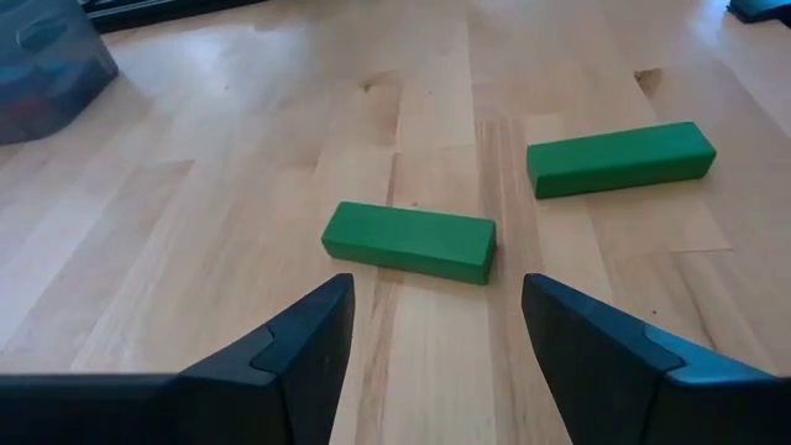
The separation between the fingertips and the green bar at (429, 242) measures 6 cm.
